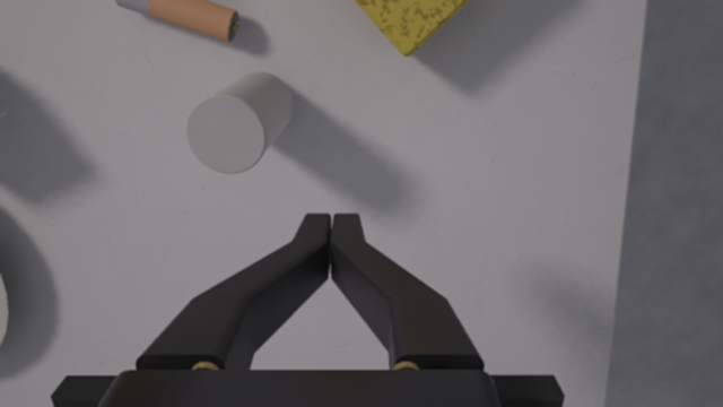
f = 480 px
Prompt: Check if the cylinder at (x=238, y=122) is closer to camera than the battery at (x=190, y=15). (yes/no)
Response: Yes

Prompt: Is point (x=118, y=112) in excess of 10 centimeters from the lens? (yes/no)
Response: Yes

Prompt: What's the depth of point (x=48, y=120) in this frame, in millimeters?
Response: 241 millimeters

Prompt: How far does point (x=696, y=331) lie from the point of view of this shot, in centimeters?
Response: 99.1 centimeters

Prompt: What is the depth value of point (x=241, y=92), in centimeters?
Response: 18.2 centimeters

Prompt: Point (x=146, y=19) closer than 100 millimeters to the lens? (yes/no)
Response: No

